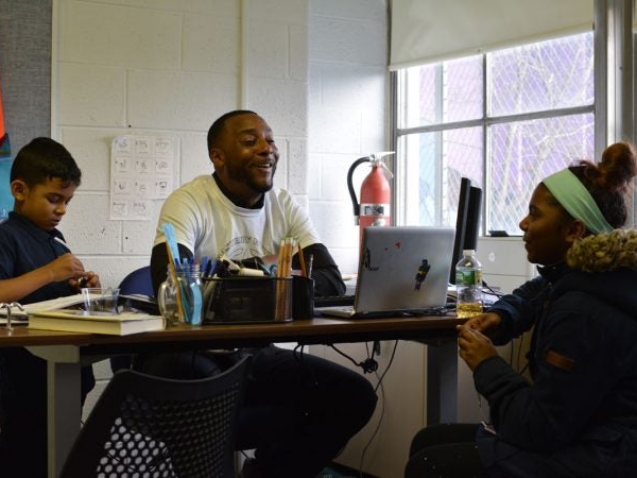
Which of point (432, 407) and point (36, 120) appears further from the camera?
point (36, 120)

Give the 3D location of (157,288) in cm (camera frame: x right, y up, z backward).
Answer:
(-46, -14, -227)

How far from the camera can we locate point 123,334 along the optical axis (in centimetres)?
161

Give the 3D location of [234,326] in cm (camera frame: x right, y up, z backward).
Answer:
(-19, -20, -180)

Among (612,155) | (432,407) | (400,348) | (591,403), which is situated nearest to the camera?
(591,403)

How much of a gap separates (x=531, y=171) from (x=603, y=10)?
0.70 metres

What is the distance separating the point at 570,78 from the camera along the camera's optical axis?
130 inches

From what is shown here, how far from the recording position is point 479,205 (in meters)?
2.58

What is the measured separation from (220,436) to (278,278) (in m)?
0.61

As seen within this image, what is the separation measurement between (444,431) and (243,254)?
0.96 meters

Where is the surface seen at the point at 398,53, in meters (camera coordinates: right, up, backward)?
(0.40, 0.92, -3.95)

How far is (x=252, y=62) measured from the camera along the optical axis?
3.55 meters

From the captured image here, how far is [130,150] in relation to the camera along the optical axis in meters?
3.33

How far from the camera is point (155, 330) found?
1.68 metres

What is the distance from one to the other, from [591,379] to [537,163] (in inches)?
80.6

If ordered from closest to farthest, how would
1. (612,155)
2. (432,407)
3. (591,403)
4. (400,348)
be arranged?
1. (591,403)
2. (612,155)
3. (432,407)
4. (400,348)

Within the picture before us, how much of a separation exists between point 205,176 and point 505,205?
4.72 ft

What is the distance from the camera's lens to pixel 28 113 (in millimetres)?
3145

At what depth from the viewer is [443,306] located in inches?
85.5

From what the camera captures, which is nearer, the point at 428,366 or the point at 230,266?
the point at 230,266

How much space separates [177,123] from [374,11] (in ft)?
3.99

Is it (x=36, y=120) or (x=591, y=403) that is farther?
(x=36, y=120)

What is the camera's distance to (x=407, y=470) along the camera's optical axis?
5.69ft
